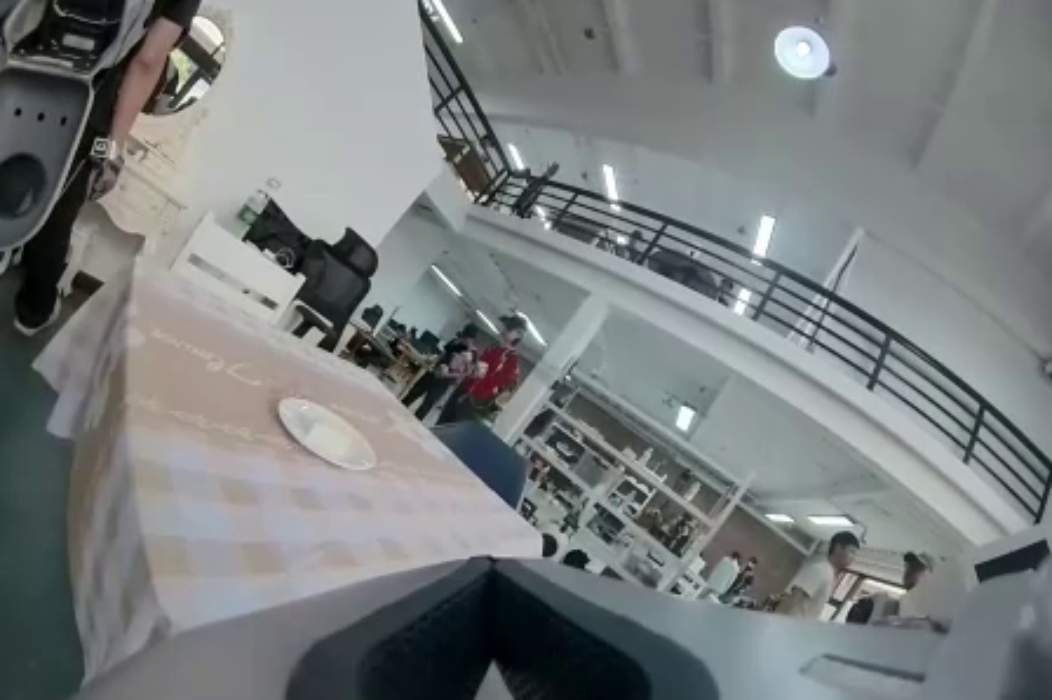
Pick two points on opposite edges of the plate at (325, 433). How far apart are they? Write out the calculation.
Physical span ≈ 15.0 cm
Edges: (278, 407), (375, 465)
Apparent span = √((375 − 278)² + (465 − 407)²) = 113 px
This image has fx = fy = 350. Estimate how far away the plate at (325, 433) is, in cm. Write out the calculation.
Distance = focal length × physical span ÷ apparent span = 350 × 15.0 ÷ 113 = 46.5 cm
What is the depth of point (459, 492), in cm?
63.1
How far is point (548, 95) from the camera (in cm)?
440.7
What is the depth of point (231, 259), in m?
0.795
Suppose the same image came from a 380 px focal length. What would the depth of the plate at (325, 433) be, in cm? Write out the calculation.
Distance = focal length × physical span ÷ apparent span = 380 × 15.0 ÷ 113 = 50.4 cm
